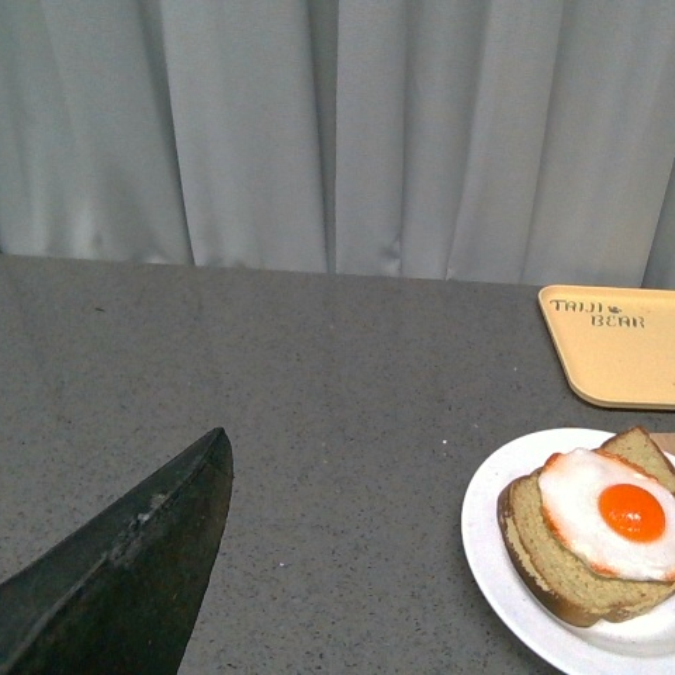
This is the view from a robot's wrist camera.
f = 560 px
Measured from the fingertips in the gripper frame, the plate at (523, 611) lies 6 centimeters to the right, 23 centimeters down and 13 centimeters forward.
